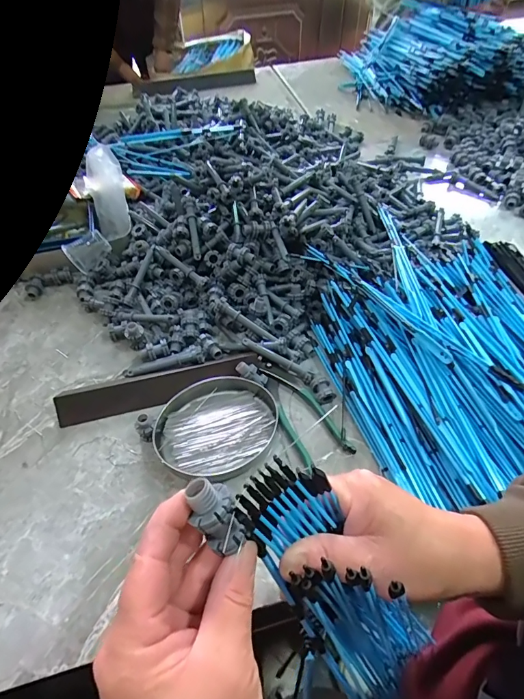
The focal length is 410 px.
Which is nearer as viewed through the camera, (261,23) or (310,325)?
(310,325)

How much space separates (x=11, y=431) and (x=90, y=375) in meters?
0.107

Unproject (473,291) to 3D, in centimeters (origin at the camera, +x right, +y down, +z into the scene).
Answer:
(25.9, -7.2, 50.1)

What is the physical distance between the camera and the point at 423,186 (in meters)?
0.805

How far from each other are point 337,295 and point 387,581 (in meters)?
0.375

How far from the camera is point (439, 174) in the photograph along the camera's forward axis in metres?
0.811

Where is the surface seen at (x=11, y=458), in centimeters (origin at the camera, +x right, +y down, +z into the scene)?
(-27.8, 12.2, 45.5)

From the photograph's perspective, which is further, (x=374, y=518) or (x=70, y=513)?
(x=70, y=513)

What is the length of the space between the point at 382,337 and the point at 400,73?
912 millimetres

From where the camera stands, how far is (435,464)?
41.4 cm

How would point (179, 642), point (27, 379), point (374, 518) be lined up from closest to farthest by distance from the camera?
1. point (179, 642)
2. point (374, 518)
3. point (27, 379)

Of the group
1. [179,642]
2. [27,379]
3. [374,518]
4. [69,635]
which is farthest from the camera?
[27,379]

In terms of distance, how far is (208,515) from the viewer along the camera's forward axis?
0.630 ft

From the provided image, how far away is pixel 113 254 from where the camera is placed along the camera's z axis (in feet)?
2.093

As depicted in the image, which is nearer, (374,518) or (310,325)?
(374,518)

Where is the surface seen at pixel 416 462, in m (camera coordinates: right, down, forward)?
(0.159, 0.116, 0.422)

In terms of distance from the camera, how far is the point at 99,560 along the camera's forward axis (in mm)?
390

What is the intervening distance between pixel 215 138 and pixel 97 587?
74.4cm

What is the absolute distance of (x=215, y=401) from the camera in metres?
0.494

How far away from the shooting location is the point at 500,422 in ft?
1.327

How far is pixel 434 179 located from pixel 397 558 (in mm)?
781

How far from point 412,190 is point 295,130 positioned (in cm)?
32.0

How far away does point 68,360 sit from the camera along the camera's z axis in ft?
1.776
